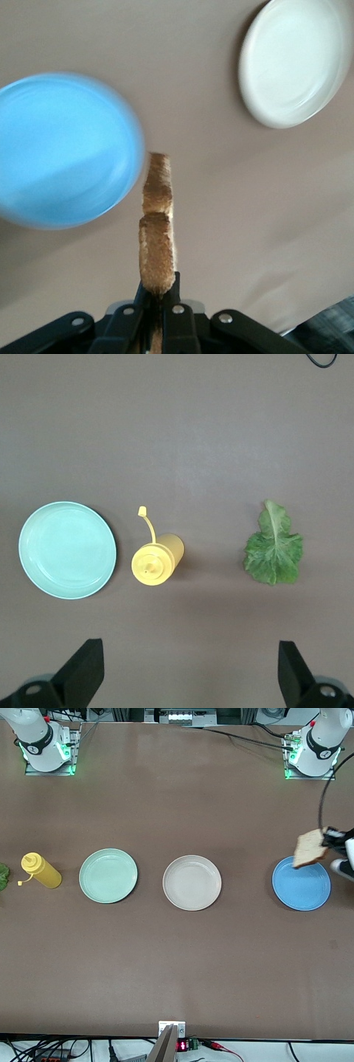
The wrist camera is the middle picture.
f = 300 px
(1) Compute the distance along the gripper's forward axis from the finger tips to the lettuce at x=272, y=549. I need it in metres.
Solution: 0.43
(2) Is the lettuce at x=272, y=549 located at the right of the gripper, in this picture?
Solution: yes
